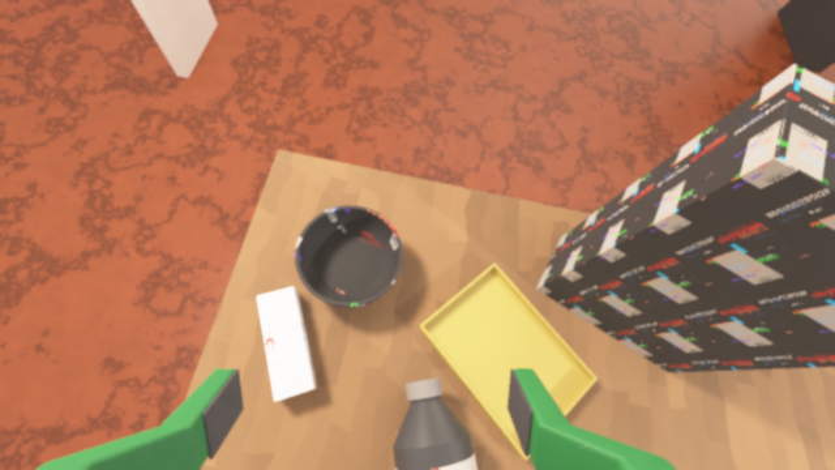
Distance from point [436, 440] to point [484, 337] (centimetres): 11.9
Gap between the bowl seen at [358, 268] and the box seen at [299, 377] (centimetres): 1.0
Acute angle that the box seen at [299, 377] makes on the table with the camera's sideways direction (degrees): 72
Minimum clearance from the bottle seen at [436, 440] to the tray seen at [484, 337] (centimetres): 2.4
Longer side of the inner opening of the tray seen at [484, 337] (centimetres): 14.3
